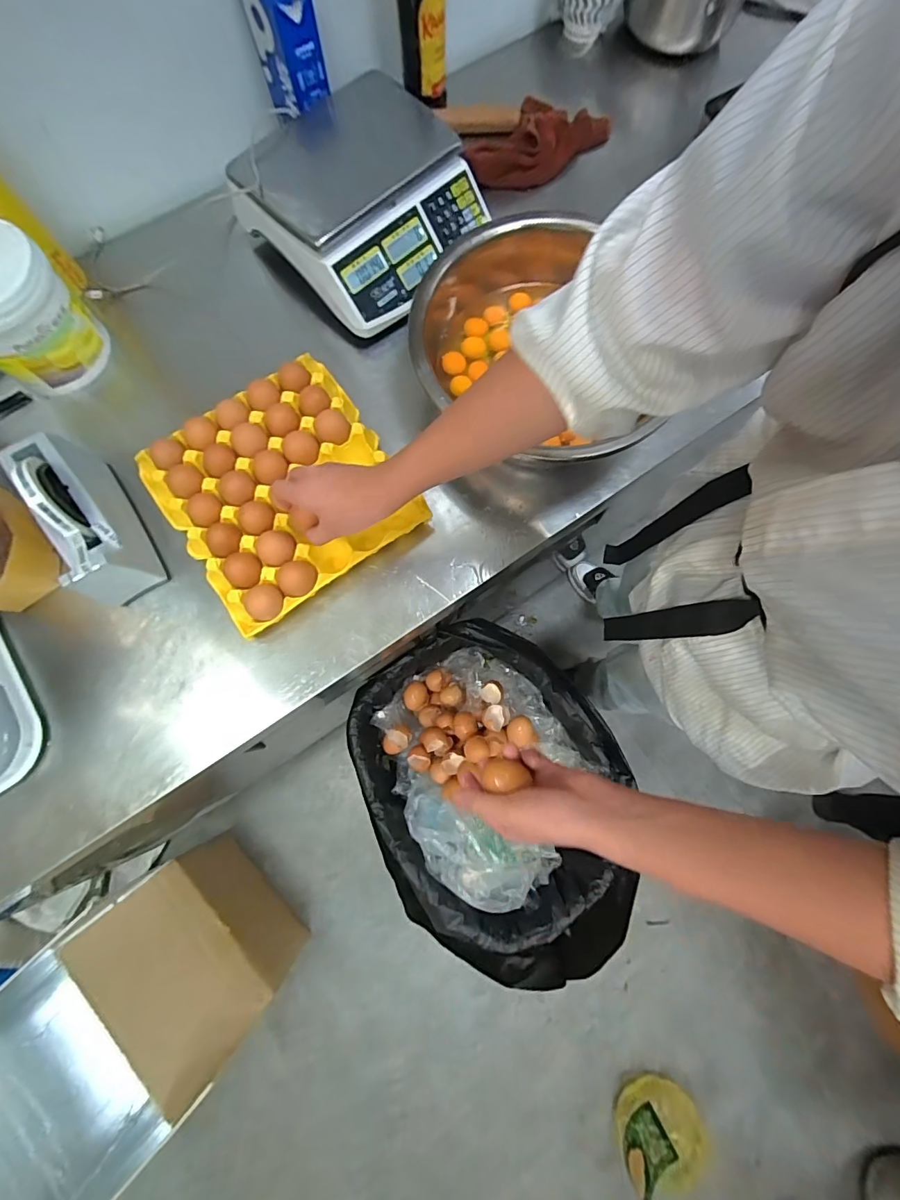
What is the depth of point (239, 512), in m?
0.59
